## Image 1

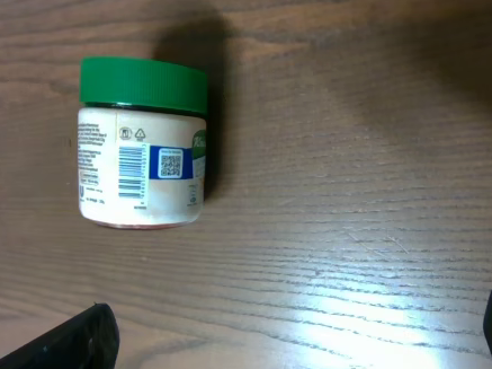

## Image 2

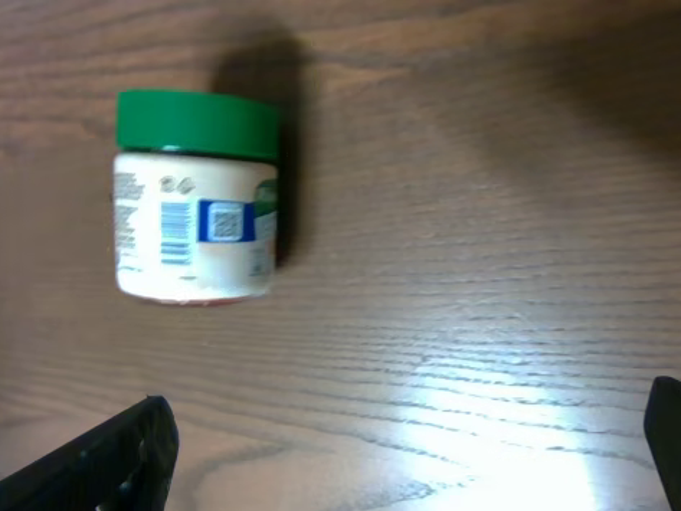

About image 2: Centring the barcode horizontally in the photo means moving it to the right.
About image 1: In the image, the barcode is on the left.
